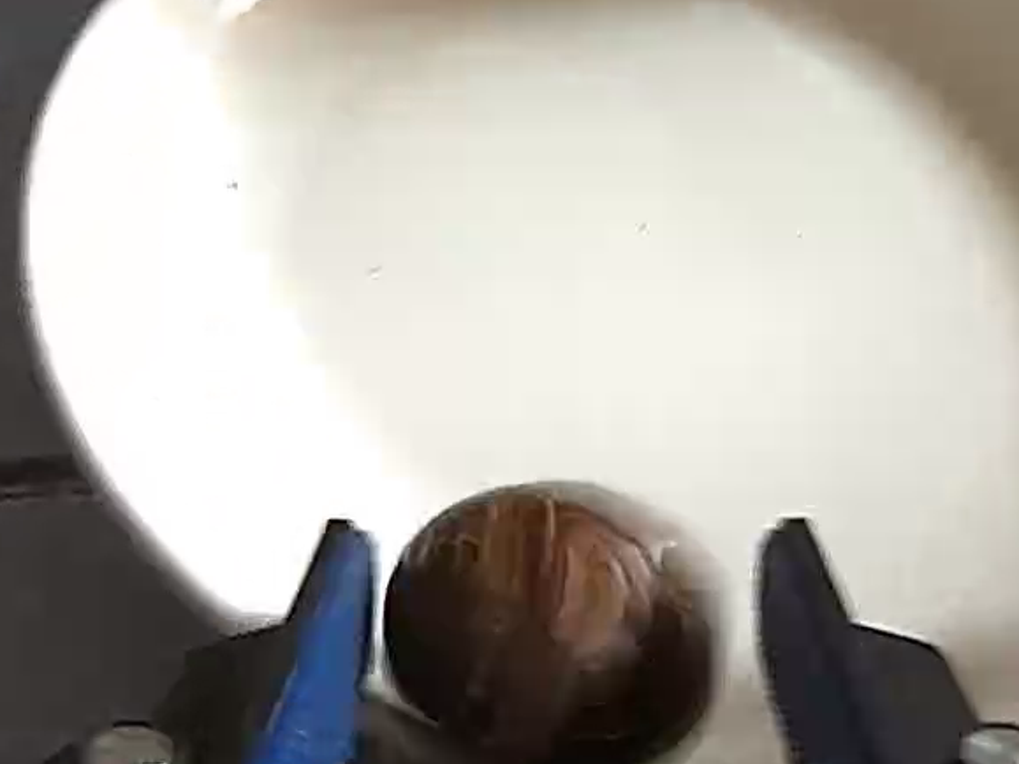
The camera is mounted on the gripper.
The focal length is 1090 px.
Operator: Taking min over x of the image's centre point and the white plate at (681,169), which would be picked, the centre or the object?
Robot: the centre
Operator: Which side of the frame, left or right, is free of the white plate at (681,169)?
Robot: left
